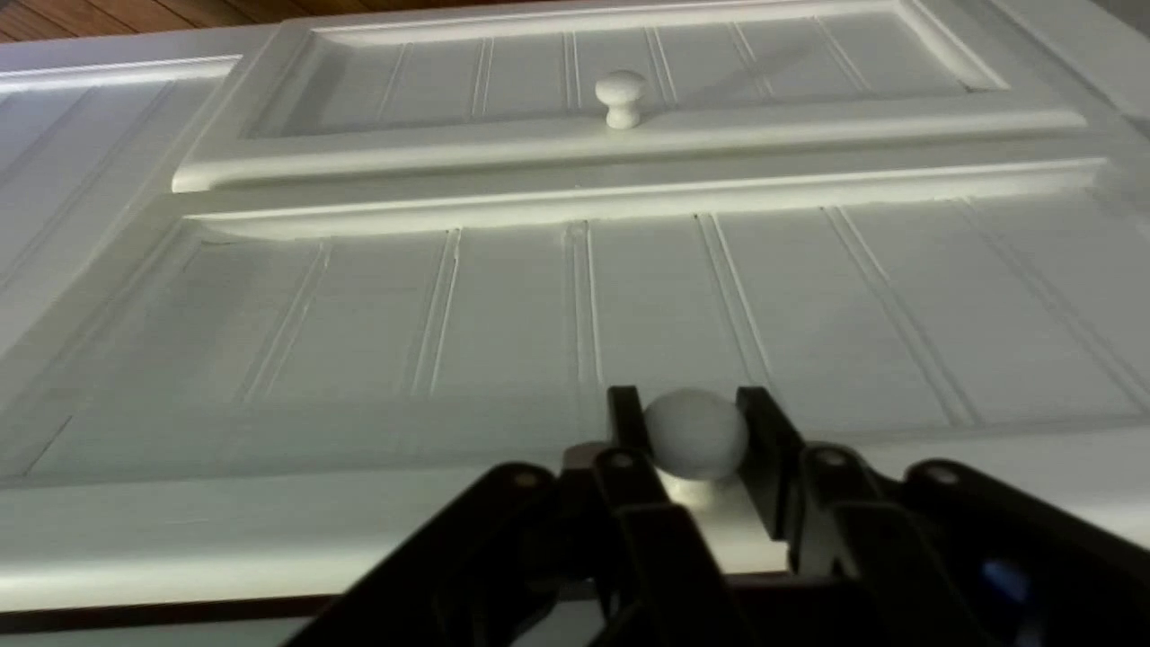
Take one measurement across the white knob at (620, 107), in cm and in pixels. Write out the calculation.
Physical span ≈ 2.7 cm
Opposite edges: (620, 71), (620, 129)
Apparent span = 129 - 71 = 58 px
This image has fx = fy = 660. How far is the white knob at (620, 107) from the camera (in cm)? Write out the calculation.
Depth = focal length * physical span / apparent span = 660 * 2.7 / 58 = 30.7 cm
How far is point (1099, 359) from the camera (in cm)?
22.8
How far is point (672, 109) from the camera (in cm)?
36.2
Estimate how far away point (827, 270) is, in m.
0.268
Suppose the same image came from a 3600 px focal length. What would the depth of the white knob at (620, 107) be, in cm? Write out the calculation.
Depth = focal length * physical span / apparent span = 3600 * 2.7 / 58 = 167.6 cm
